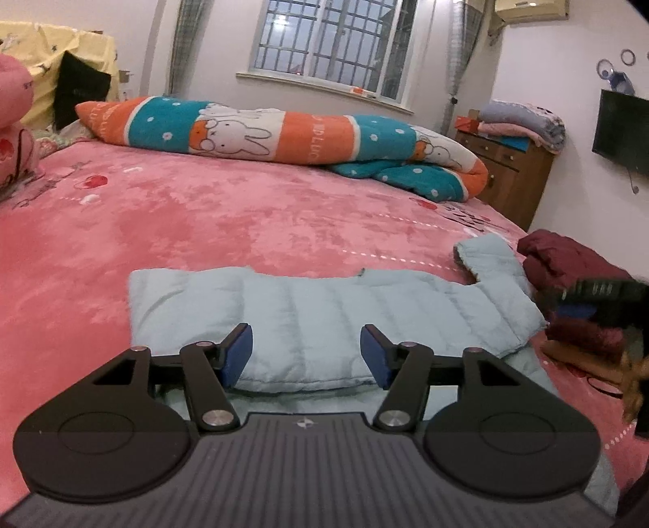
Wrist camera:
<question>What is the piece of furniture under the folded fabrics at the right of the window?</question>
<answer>A brown wooden cabinet with drawers</answer>
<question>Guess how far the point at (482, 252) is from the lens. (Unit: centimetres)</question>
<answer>It's roughly 46 centimetres from the lens.</answer>
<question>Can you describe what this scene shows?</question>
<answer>A black gripper with two fingers is in front of a light blue padded garment lying on a bed with a pink plush cover. A long orange and teal bundle of bedding with white rabbit pictures lies across the far side of the bed, below a barred window. A wooden cabinet with folded fabrics on top and a dark screen on the wall are to the right.</answer>
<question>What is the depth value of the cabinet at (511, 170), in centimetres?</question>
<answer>Its depth is about 155 centimetres.</answer>
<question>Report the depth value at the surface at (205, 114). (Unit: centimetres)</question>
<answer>Depth: 83 centimetres.</answer>
